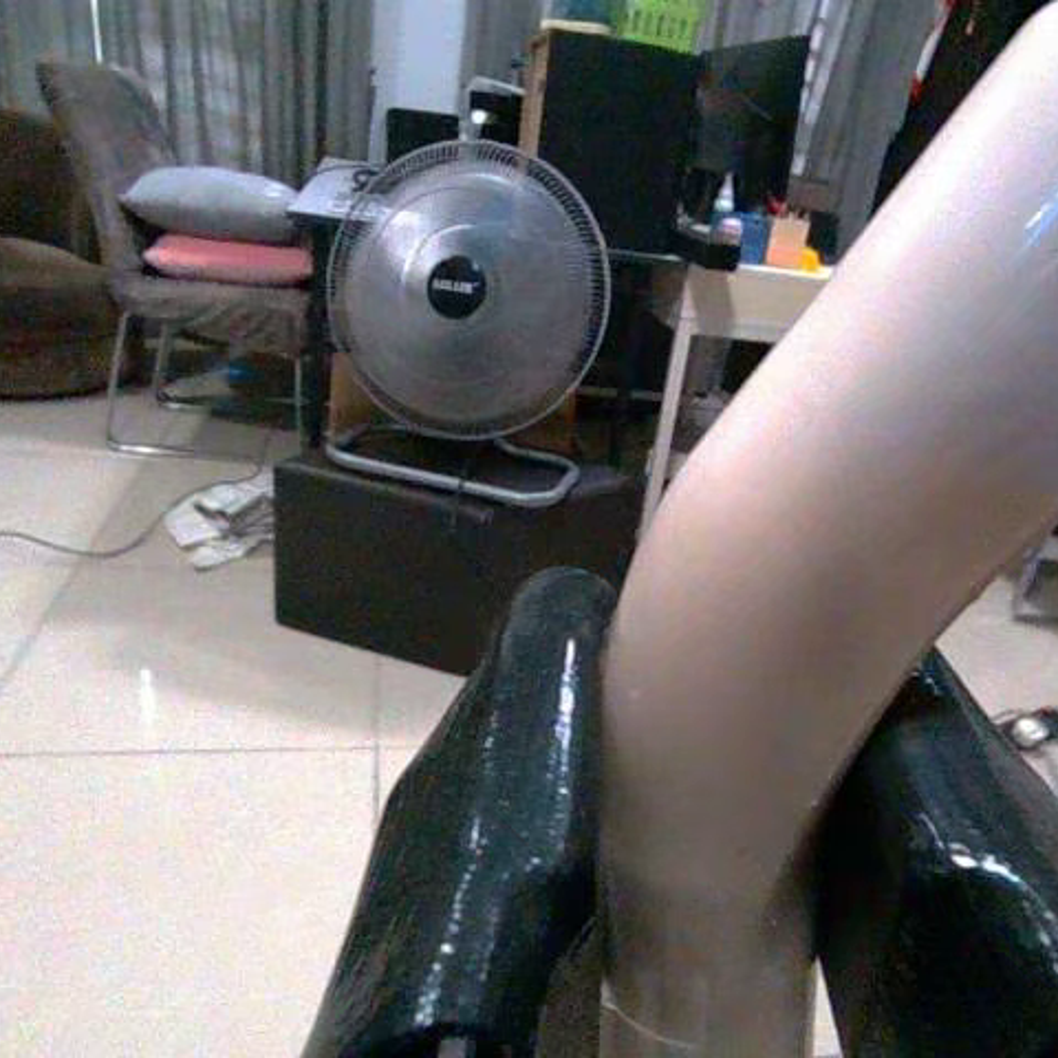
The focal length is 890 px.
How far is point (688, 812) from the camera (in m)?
0.063
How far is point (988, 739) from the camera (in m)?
0.064
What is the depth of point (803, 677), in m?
0.059
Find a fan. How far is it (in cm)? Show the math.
Location: (468, 265)
Edges: (329, 290), (597, 341)
Size in pixels = √((597 − 329)² + (341 − 290)²) = 273 px
Physical size ≈ 37.2 cm
Distance from the camera = focal length × physical size / size in pixels = 890 × 37.2 / 273 = 121.3 cm
